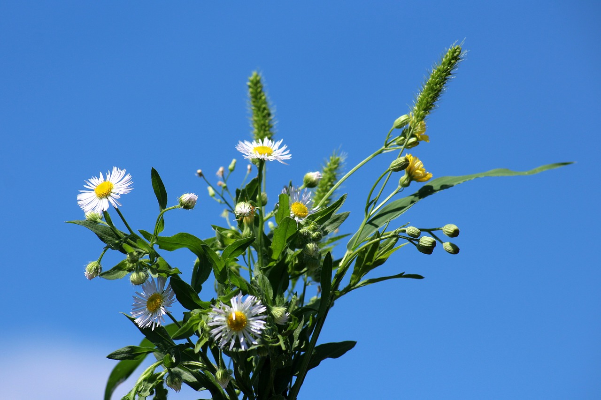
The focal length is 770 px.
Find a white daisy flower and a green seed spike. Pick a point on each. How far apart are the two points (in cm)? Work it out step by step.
White daisy flower: pixel (237, 322), depth ≈ 24.7 cm
Green seed spike: pixel (435, 84), depth ≈ 28.8 cm
Difference across the image ≈ 10.8 cm
Depth difference = 28.8 - 24.7 = 4.1 cm
Straight-line distance = √(difference across the image² + depth difference²) = √(10.8² + 4.1²) = 11.6 cm
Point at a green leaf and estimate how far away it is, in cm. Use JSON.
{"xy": [428, 192], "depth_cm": 29.6}
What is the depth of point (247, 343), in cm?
25.0
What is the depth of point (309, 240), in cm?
27.4
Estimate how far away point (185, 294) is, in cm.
26.1
